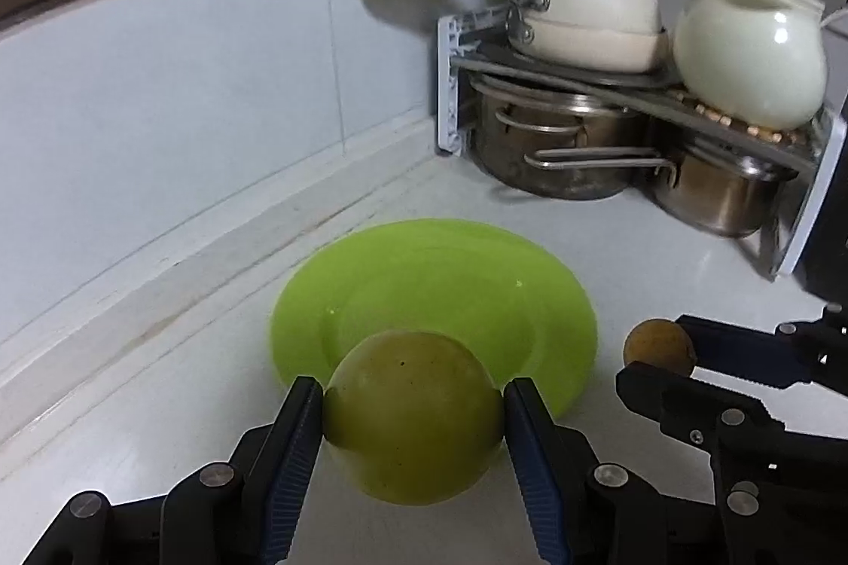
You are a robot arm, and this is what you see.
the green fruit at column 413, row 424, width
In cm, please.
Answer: 3.9
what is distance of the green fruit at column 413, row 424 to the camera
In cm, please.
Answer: 9.8
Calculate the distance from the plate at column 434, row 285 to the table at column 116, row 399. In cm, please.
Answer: 25.8
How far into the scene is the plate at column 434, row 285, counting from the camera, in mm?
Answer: 357
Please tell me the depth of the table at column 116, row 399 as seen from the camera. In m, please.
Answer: 0.276
